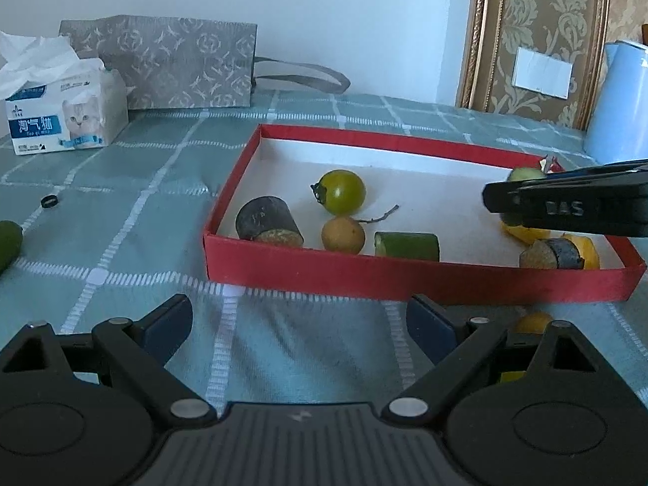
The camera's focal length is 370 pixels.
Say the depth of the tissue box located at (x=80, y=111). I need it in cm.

34.0

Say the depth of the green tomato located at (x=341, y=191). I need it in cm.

26.1

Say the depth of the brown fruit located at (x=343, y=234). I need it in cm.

22.1

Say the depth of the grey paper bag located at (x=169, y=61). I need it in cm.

45.5

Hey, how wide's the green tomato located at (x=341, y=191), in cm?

3.4

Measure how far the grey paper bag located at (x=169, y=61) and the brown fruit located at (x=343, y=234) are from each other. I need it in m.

0.378

